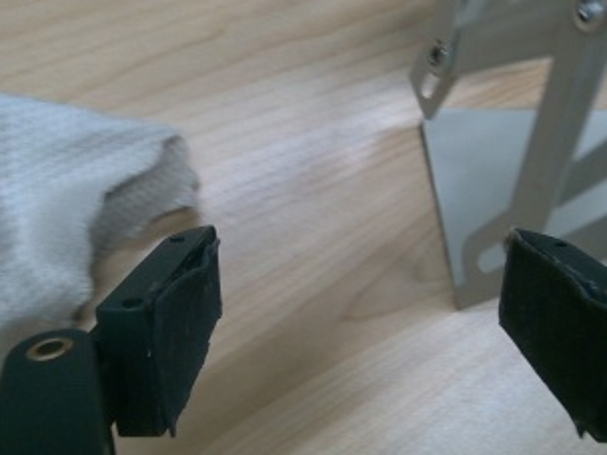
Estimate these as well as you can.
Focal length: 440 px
- How far from the camera would you say pixel x=291, y=443 is? Use cm. Number only.
= 13.7
- What's the depth of pixel x=569, y=423 in this frame? Use cm. Number only.
= 15.1
- What's the camera's distance to pixel x=11, y=79? Use cm. Number only.
= 16.4
- What is the Euclidean distance between pixel x=341, y=193 and pixel x=11, y=79? Use cm. Number only.
= 13.1
- Depth to pixel x=263, y=257, please. Use cm. Number only.
= 15.6
- how far away is pixel x=341, y=193 from the camera in this shot
Use cm. Number only.
= 16.9
